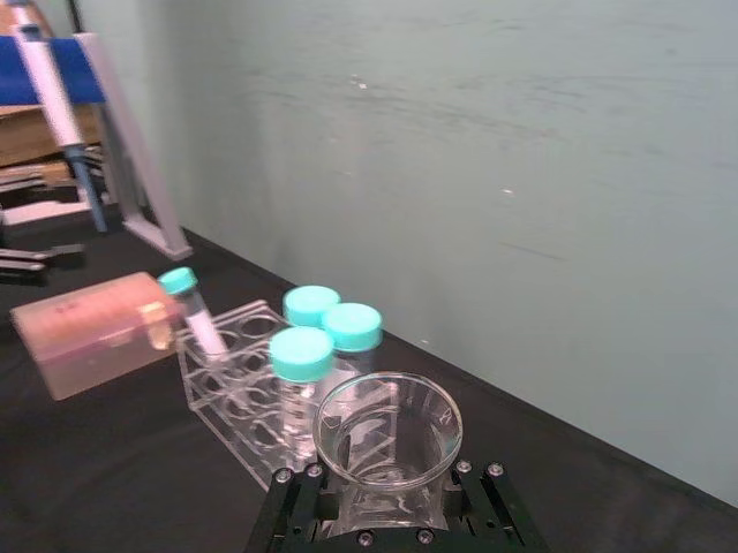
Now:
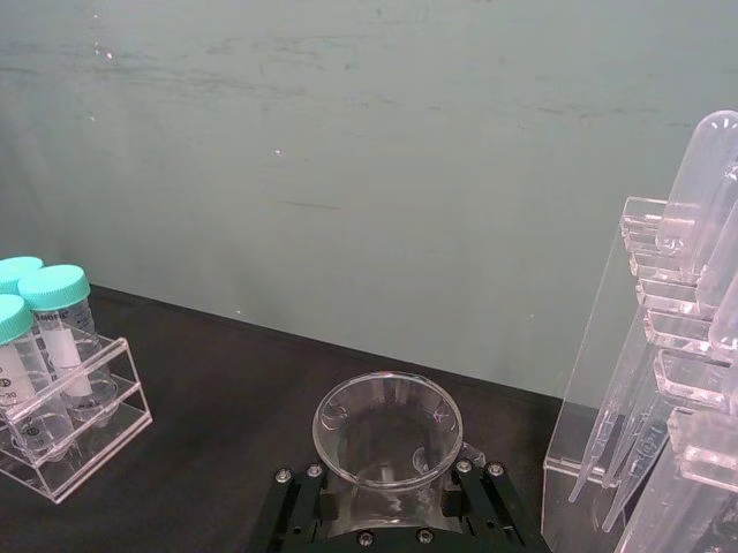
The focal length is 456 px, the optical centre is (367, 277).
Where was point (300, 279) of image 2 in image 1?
[500, 323]
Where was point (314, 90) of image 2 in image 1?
[566, 133]
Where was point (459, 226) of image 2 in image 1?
[720, 305]
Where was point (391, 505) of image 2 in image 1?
moved
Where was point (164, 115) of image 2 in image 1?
[399, 143]
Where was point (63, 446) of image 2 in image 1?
hidden
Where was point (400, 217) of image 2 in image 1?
[640, 281]
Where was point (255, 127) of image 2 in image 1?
[489, 164]
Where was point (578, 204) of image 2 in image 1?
out of view
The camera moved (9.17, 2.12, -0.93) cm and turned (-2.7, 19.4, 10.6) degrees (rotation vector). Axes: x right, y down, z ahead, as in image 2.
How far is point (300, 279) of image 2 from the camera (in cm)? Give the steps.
Same point in image 1: (500, 323)
Lens distortion: small
Corrected for the turn = (500, 323) rotated by (2.7, -19.4, -10.6) degrees = (347, 290)
Shift in x = 347 - 300 = 47 px
Pixels from centre = 347 - 367 = -20 px
Depth = (focal length * move right - pixels from centre * move ahead) / shift = (456 * 9.17 - (-20) * (-0.93)) / 47 = (4181.52 - 18.6) / 47 = 4162.92 / 47 = 88.6 cm
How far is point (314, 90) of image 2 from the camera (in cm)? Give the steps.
Same point in image 1: (566, 133)
Lens distortion: small
Corrected for the turn = (566, 133) rotated by (2.7, -19.4, -10.6) degrees = (374, 102)
Shift in x = 374 - 314 = 60 px
Pixels from centre = 374 - 367 = 7 px
Depth = (focal length * move right - pixels from centre * move ahead) / shift = (456 * 9.17 - 7 * (-0.93)) / 60 = (4181.52 - (-6.51)) / 60 = 4188.03 / 60 = 69.8 cm
